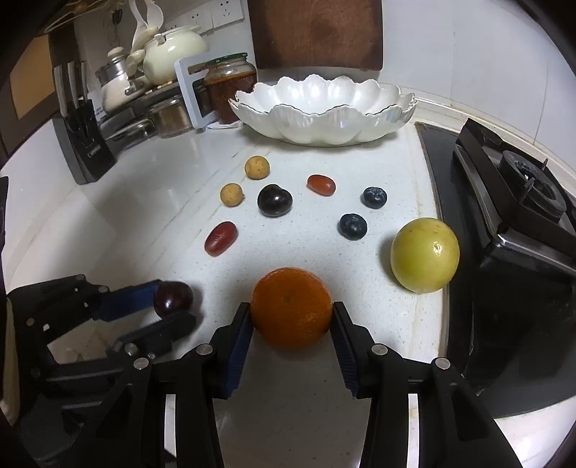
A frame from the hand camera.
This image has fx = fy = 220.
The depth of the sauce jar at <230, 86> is 0.308 m.
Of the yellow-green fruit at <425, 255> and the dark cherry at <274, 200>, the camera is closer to the yellow-green fruit.
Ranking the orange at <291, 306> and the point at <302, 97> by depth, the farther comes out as the point at <302, 97>.
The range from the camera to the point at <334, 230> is 0.175 m.
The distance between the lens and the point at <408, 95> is 0.250 m.
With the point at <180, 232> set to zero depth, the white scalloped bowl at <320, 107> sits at 0.166 m.
